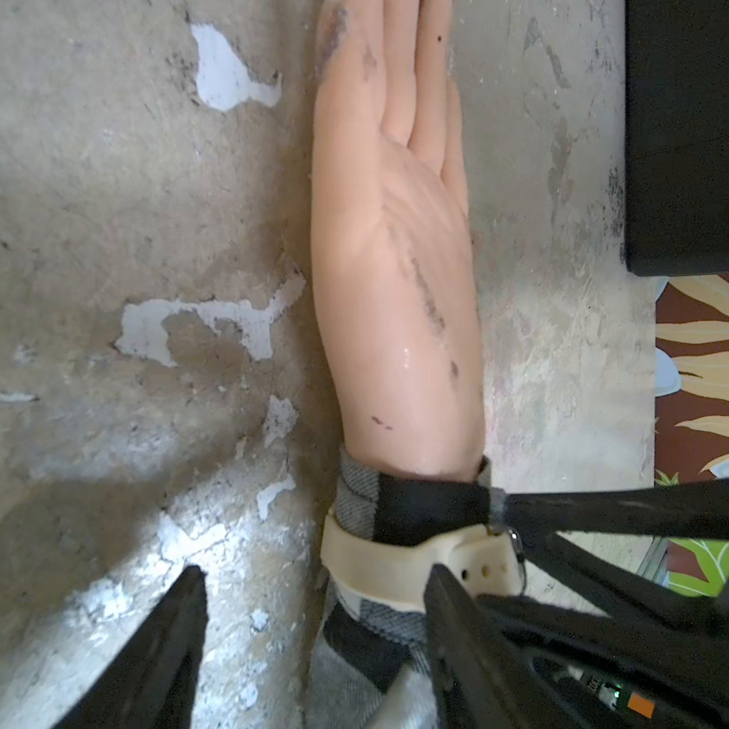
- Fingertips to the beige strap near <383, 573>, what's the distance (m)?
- Something like 0.023 m.
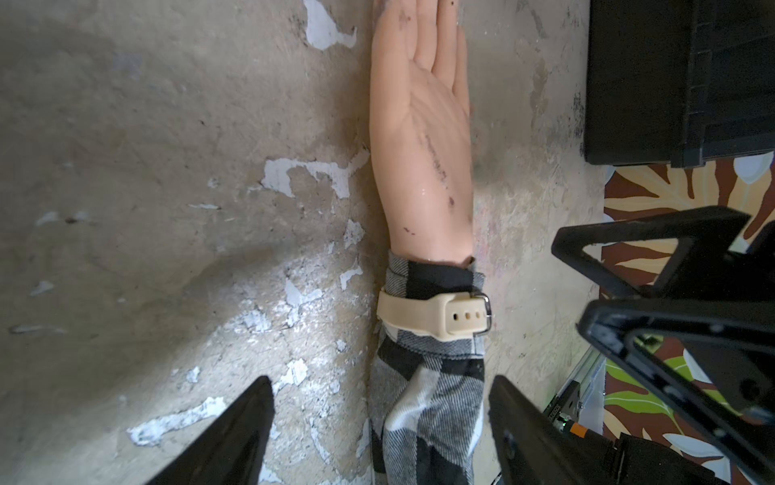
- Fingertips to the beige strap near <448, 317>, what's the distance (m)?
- Something like 0.046 m.
